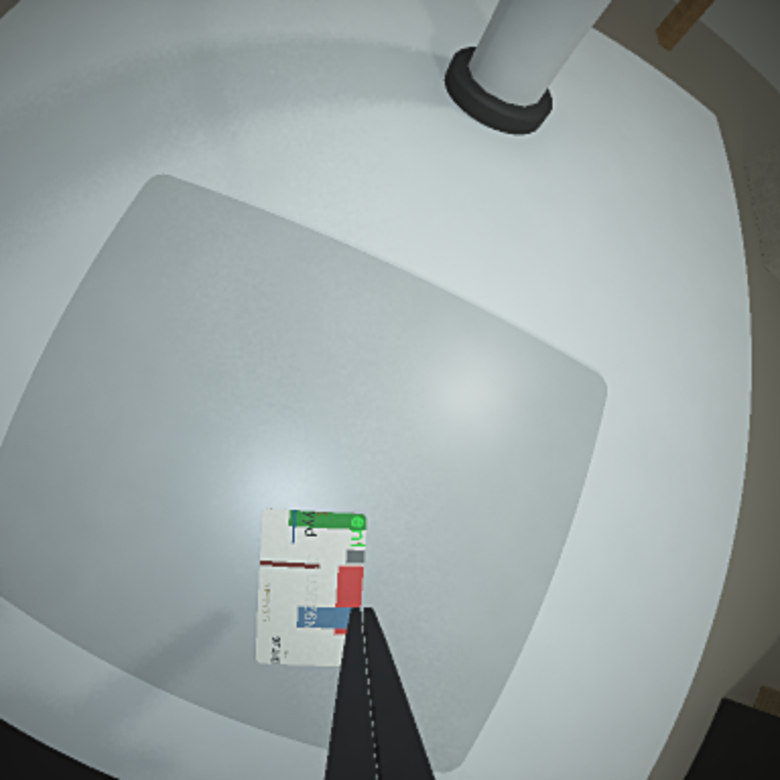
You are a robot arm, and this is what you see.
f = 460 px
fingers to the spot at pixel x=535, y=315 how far around 21.4 cm
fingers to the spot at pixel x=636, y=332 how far around 27.9 cm
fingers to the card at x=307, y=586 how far around 9.2 cm
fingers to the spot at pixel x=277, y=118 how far around 29.7 cm
